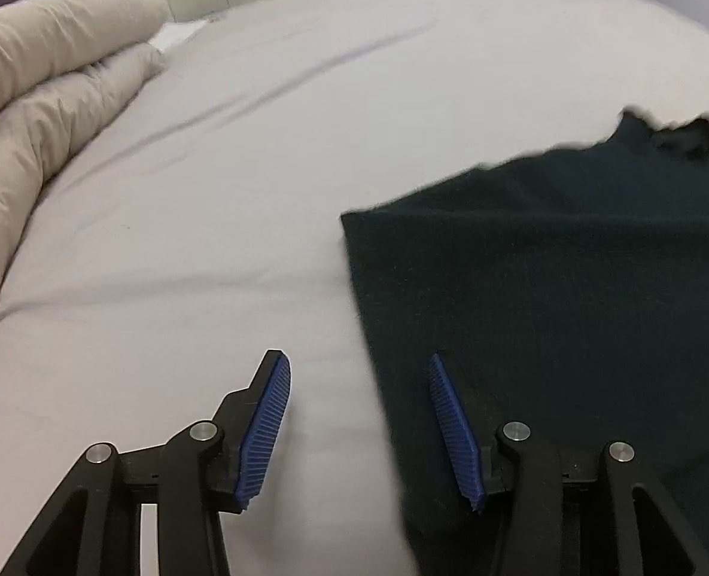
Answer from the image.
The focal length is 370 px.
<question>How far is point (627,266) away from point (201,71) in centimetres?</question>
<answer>About 72.1cm apart.</answer>
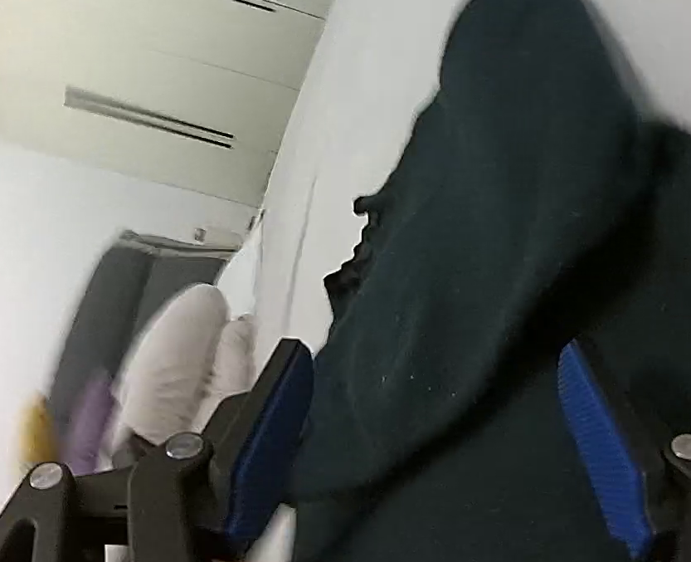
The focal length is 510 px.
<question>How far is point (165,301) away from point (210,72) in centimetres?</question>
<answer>About 131.5cm apart.</answer>
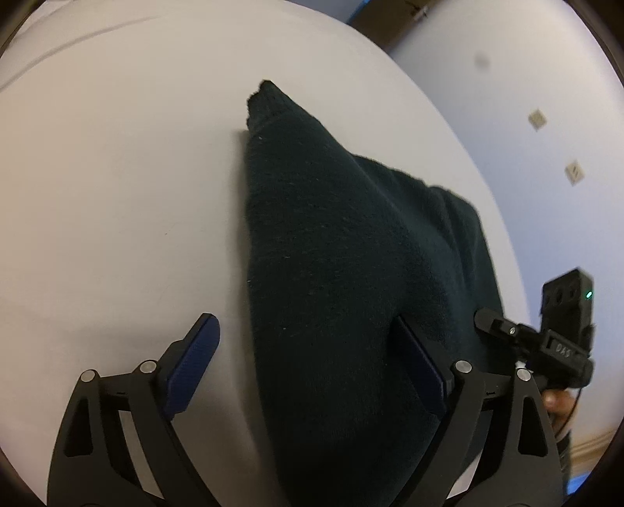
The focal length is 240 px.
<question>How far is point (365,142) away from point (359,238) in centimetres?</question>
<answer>About 18.5cm apart.</answer>
